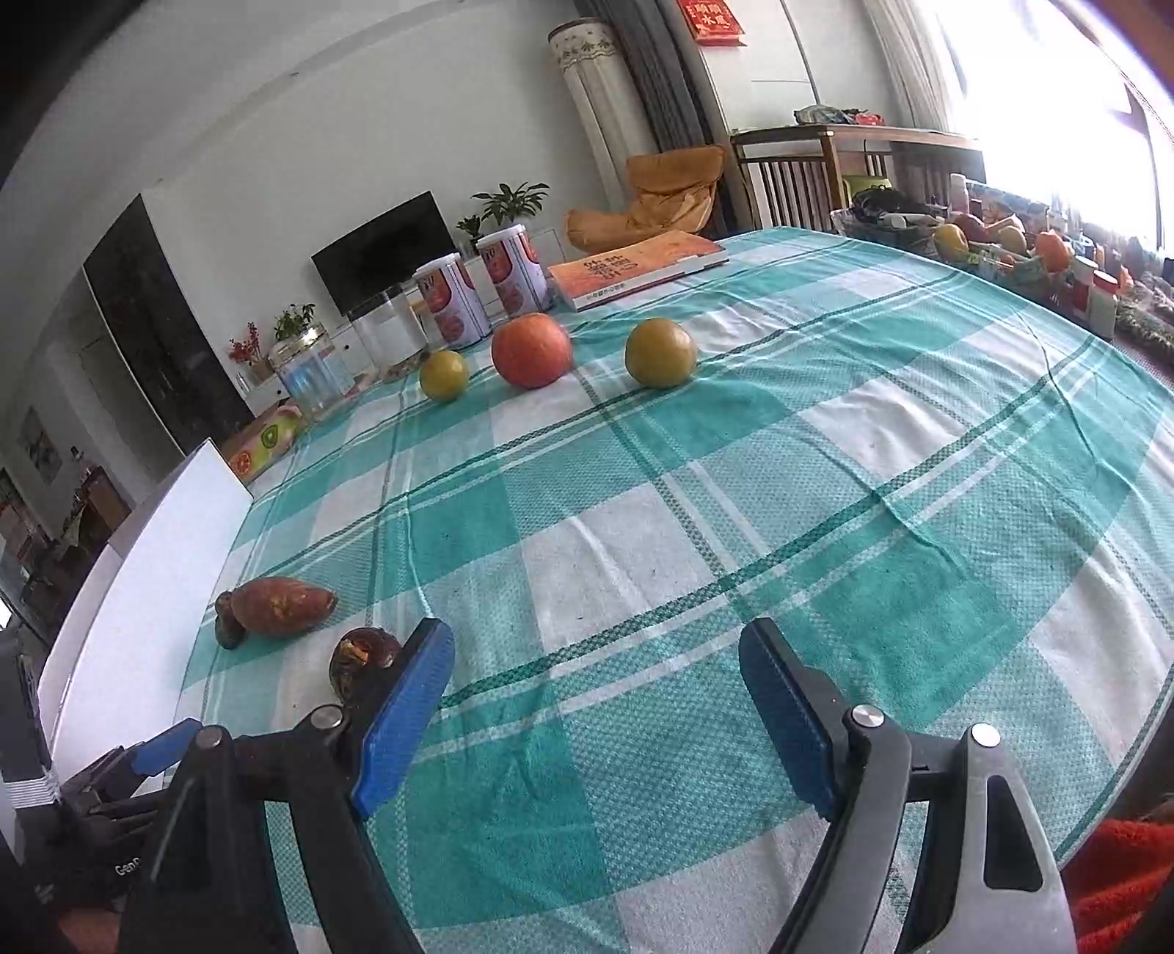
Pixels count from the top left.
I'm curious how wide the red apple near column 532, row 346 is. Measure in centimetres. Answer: About 6.5 cm
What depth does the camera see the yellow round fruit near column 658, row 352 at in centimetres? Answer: About 28.1 cm
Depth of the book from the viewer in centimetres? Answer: About 49.5 cm
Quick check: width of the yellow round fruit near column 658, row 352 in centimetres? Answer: About 4.8 cm
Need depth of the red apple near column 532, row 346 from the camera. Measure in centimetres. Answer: About 34.2 cm
